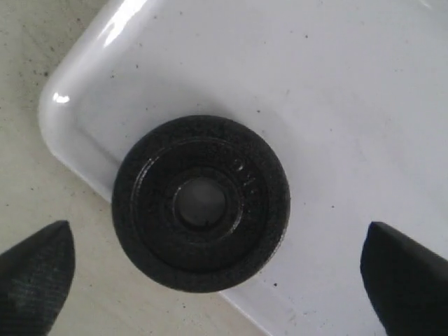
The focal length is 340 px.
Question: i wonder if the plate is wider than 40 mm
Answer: yes

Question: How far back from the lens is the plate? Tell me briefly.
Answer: That's 192 mm.

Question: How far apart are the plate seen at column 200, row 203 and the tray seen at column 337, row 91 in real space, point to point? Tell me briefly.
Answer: 97 mm

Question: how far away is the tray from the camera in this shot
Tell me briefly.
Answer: Looks like 189 mm.

